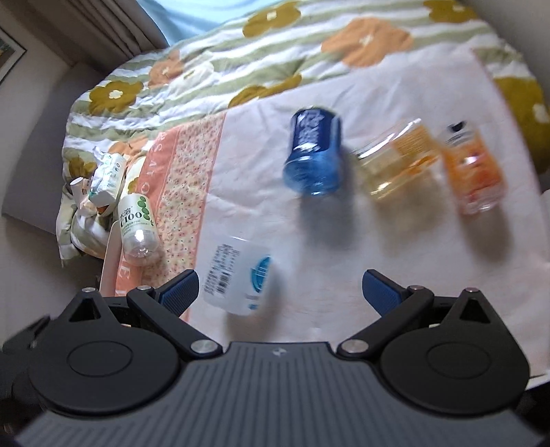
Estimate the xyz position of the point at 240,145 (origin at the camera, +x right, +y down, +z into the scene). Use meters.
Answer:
(-0.058, -0.102, 0.378)

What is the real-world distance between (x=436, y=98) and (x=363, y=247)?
22.8 cm

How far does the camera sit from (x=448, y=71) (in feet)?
0.90

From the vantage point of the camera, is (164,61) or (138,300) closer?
(138,300)

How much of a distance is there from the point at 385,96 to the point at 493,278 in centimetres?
26.7

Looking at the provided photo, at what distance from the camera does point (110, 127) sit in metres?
0.96

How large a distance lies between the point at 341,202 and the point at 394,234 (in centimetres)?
7.0

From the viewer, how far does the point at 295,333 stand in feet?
0.81

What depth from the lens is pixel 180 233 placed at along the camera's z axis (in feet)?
1.20

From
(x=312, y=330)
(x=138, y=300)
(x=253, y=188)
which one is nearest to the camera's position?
(x=138, y=300)

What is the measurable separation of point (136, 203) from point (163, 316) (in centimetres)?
35.4

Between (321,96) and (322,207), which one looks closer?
(322,207)

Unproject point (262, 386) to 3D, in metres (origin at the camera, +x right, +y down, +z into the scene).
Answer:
(-0.003, 0.036, 0.044)

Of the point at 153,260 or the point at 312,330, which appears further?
the point at 153,260

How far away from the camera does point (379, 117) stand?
30.0 cm

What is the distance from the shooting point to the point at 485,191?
172 millimetres

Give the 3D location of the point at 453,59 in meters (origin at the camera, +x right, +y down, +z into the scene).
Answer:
(0.274, -0.239, 0.275)

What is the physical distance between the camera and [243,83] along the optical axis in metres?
0.74

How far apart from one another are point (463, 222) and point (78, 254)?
52.77 inches

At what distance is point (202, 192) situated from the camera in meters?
0.38

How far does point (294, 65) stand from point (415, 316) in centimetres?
78.3

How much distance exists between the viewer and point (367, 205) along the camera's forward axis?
10.51 inches

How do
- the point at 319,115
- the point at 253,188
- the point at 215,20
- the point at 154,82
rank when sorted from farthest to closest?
the point at 215,20 > the point at 154,82 > the point at 253,188 > the point at 319,115
